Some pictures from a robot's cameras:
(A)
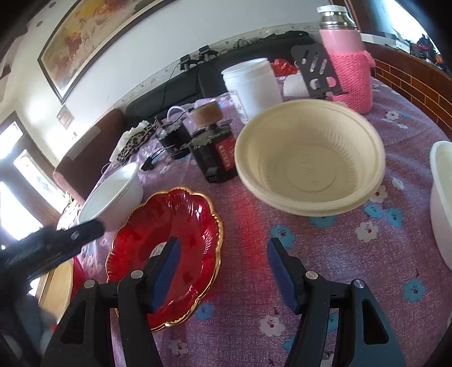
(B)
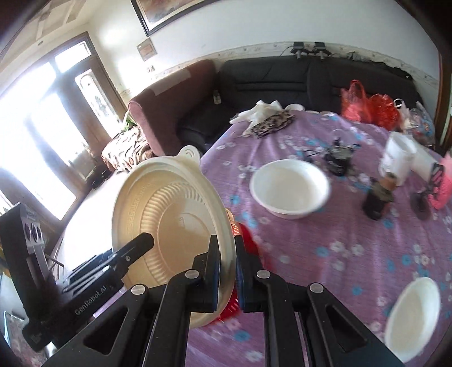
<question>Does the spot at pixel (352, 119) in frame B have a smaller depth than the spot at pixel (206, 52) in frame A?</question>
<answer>Yep.</answer>
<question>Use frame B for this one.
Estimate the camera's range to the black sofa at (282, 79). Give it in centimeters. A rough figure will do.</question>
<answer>108 centimeters.</answer>
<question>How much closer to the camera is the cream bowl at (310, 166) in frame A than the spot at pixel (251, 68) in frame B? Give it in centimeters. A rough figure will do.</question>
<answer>99 centimeters.</answer>
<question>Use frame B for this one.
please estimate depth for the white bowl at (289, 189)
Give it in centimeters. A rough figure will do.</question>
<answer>35 centimeters.</answer>
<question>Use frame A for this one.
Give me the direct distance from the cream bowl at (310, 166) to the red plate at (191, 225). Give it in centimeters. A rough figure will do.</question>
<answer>15 centimeters.</answer>
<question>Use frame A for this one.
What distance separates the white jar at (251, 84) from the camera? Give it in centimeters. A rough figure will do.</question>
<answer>22 centimeters.</answer>
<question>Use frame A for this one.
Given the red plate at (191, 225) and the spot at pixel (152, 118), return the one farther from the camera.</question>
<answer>The spot at pixel (152, 118).</answer>
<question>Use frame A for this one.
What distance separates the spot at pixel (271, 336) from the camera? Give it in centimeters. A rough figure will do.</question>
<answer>9 centimeters.</answer>
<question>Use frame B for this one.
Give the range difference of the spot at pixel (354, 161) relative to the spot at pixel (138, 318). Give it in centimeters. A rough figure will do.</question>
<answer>30 centimeters.</answer>
